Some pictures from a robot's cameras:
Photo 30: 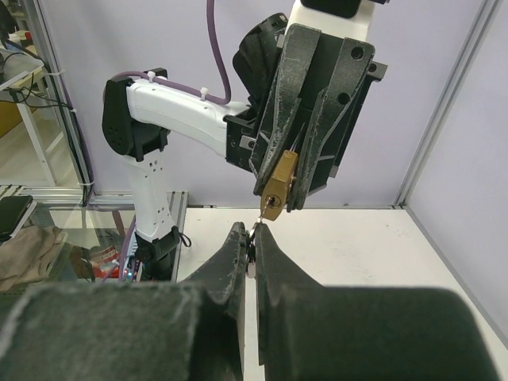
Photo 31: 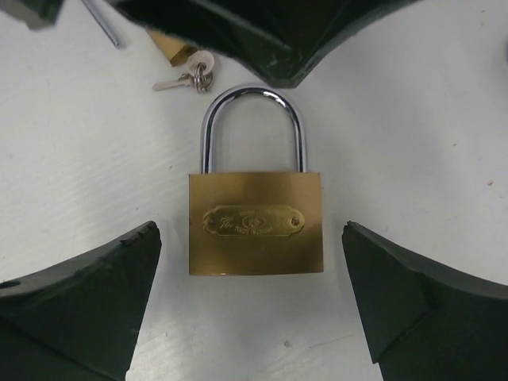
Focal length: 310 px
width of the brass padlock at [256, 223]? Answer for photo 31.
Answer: 7 cm
